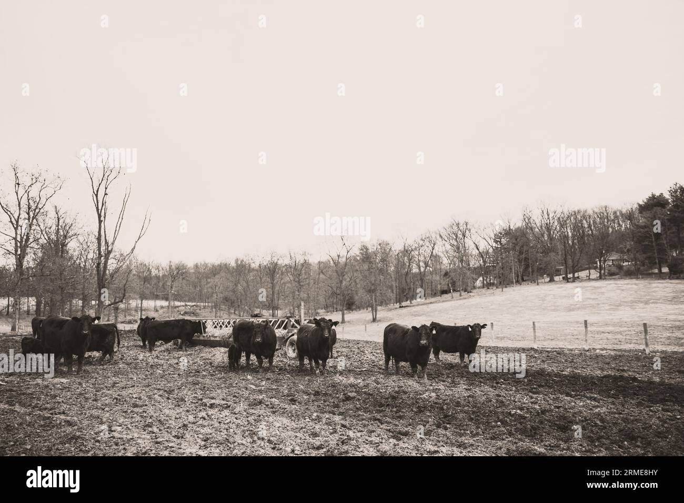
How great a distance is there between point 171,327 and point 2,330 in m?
23.8

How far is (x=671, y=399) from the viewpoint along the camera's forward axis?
27.8ft

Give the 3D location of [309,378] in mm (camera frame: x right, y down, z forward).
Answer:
(-972, 3741, 11914)

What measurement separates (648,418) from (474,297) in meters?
48.3

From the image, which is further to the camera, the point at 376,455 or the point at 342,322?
the point at 342,322

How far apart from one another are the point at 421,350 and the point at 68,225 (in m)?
34.7

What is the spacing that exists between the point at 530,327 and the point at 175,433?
89.4 ft

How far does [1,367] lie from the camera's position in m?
13.4

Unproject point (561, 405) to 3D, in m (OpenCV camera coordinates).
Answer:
(4.50, 3.16, 8.25)

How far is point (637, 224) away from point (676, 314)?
3203cm

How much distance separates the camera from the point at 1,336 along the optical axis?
23.3 meters

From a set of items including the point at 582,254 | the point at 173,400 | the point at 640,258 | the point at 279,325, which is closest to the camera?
the point at 173,400

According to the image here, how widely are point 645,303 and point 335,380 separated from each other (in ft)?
116

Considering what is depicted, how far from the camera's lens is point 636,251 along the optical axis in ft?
180

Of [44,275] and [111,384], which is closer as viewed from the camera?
[111,384]

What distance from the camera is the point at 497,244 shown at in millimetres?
70688

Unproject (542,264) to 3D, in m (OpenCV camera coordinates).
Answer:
(33.21, 2.13, 66.69)

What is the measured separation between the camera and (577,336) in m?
22.4

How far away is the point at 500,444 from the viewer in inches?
245

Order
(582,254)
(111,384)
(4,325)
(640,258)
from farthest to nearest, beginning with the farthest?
(582,254)
(640,258)
(4,325)
(111,384)

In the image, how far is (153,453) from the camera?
18.9 feet

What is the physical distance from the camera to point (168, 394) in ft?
31.8

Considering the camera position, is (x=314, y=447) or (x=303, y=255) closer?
(x=314, y=447)
